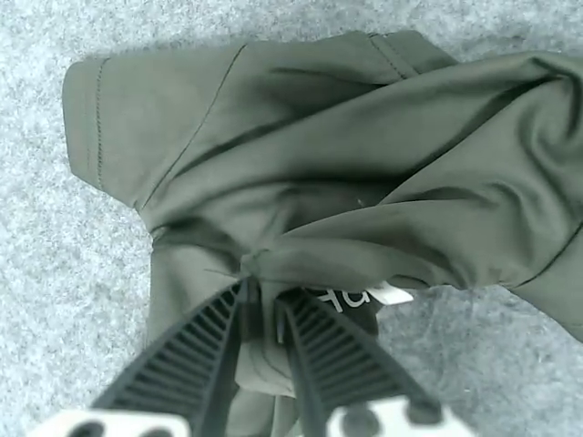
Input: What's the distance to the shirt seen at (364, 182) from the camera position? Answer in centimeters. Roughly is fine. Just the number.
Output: 20
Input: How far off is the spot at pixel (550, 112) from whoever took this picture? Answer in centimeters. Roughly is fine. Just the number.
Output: 18
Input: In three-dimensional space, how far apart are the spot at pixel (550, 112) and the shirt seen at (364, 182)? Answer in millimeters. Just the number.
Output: 84
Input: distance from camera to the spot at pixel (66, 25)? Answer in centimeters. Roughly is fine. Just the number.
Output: 23
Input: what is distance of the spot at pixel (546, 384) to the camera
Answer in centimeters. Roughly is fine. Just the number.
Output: 23
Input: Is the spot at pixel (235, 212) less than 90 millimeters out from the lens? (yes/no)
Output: No
